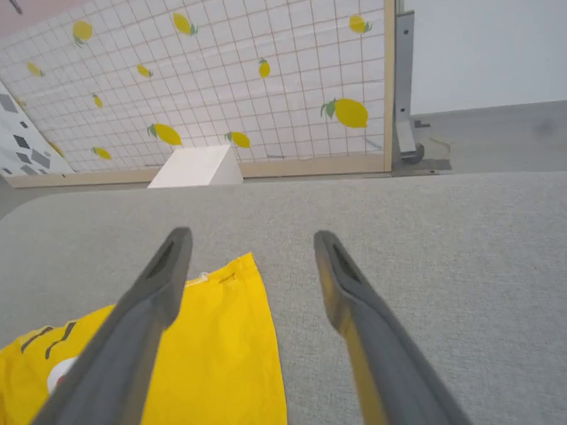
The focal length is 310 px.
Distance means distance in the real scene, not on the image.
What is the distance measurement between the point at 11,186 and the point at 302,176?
1641mm

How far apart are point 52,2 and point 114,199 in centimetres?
69.7

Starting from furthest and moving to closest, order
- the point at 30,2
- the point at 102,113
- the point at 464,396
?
the point at 102,113 > the point at 30,2 > the point at 464,396

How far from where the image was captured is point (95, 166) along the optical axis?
121.6 centimetres

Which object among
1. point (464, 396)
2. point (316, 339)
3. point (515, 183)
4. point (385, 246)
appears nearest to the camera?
point (464, 396)

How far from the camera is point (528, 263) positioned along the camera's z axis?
0.280m

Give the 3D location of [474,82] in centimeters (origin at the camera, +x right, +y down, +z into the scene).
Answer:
(52.5, -35.9, 91.4)

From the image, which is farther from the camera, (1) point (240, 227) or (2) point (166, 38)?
(2) point (166, 38)

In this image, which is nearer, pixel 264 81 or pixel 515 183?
pixel 515 183

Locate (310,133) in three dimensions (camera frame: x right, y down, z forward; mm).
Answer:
(77, -228, 916)

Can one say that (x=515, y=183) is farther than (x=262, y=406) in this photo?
Yes

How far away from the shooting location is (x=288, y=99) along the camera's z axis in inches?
33.56

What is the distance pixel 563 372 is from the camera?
0.718ft

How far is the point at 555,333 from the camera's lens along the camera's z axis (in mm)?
237

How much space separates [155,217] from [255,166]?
2.104 feet

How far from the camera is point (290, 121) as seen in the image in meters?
0.901

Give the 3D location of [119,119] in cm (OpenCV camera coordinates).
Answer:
(-56.3, -32.2, 100.8)

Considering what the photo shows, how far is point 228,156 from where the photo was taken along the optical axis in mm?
981

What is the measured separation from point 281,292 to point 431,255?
0.459 feet

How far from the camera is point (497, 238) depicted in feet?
1.001

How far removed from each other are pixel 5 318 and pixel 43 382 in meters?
0.157

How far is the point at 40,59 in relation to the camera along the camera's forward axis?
882 mm

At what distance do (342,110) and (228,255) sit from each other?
63.1 cm
